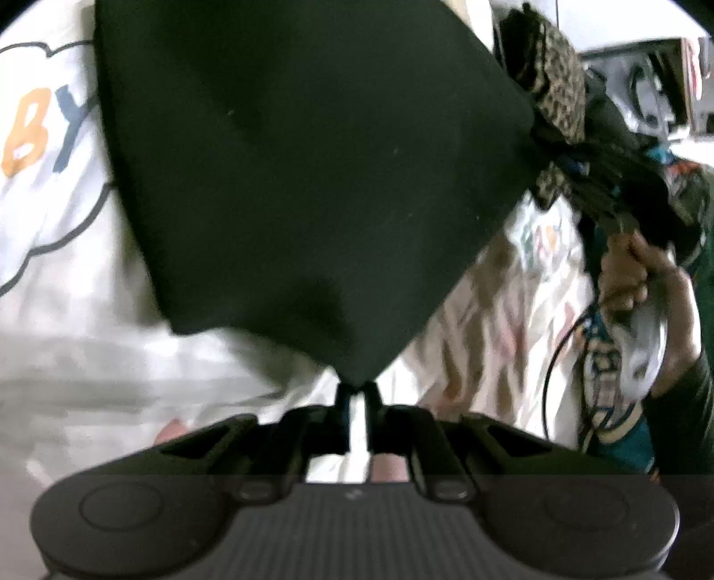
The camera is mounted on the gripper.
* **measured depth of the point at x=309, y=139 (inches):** 6
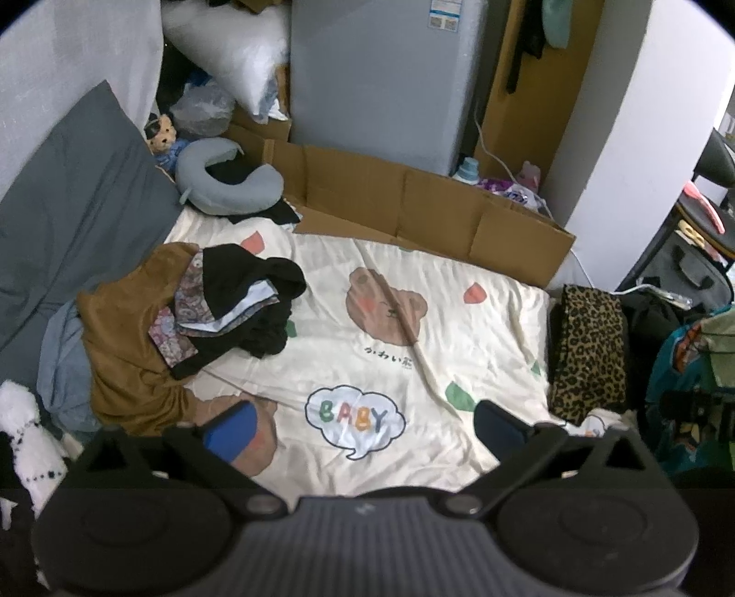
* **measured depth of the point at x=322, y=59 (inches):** 27
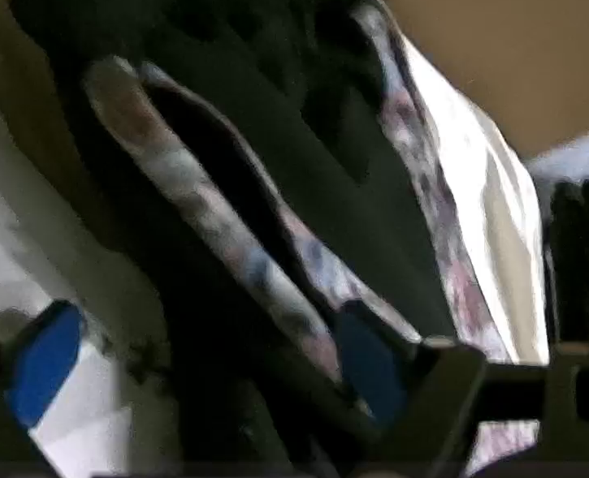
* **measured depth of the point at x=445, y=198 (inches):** 15
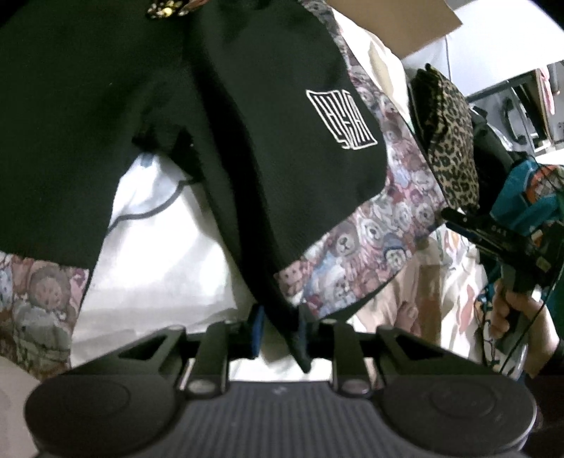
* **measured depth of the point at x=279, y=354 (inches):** 7
